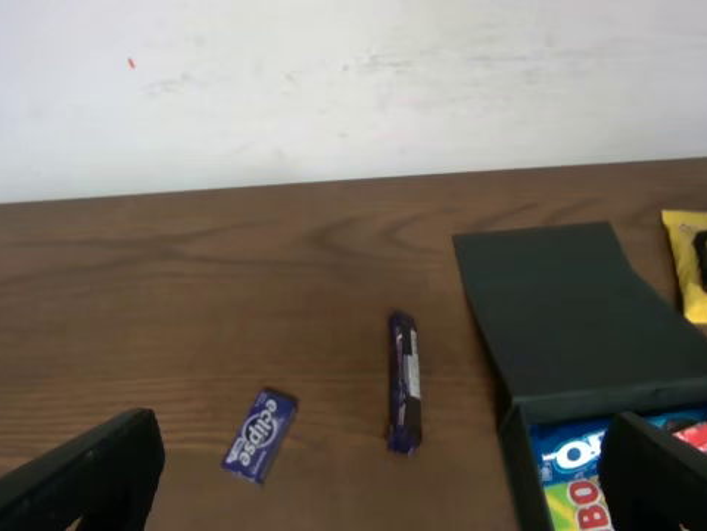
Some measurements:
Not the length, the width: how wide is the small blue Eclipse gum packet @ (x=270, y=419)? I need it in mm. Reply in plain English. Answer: In reality, the small blue Eclipse gum packet @ (x=270, y=419) is 40 mm wide.
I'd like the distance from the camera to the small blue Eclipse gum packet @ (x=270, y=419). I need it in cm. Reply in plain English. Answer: Along the camera's viewing axis, the small blue Eclipse gum packet @ (x=270, y=419) is 44.3 cm out.
